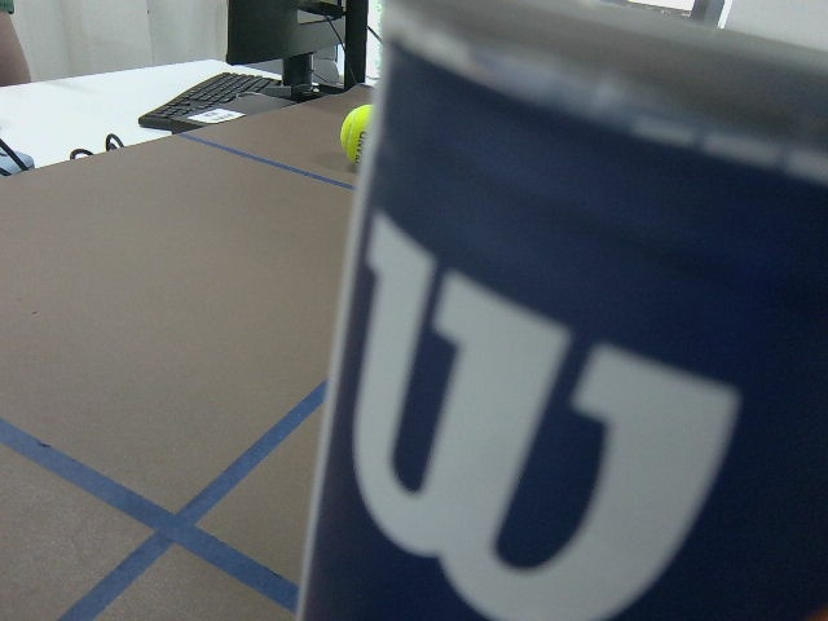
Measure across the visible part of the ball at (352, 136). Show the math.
Actual span ≈ 5.5 cm
Opposite edges: (348, 158), (359, 106)
Span in the image = √((359 − 348)² + (158 − 106)²) = 53 px
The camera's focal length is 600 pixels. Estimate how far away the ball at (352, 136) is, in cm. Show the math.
Distance from the camera = focal length × actual span / span in the image = 600 × 5.5 / 53 = 62.3 cm
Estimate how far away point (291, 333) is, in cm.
38.1
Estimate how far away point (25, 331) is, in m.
0.351
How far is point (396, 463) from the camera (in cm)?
10.7
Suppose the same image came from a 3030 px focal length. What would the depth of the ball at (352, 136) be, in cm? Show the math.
Distance from the camera = focal length × actual span / span in the image = 3030 × 5.5 / 53 = 314.4 cm
